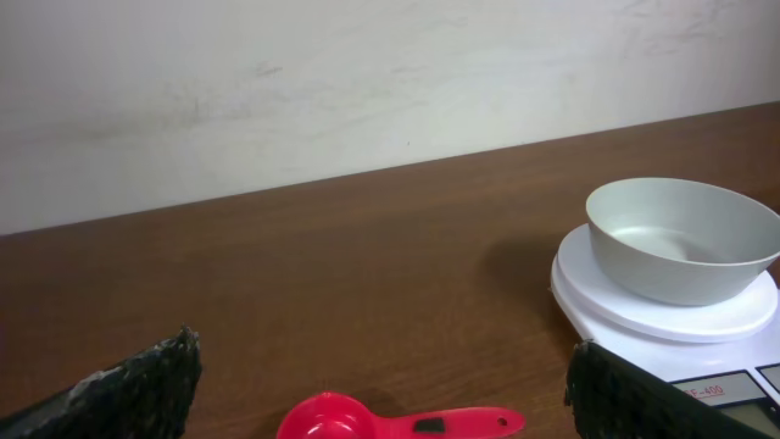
Q1. If this photo were printed and then turned round through a full circle, which side would the bowl at (686, 237) be on, right or left? Return JSON.
A1. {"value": "right"}

Q2. If this photo were flipped left-to-right, on which side would the bowl at (686, 237) appear, left or right? Return JSON.
A2. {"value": "left"}

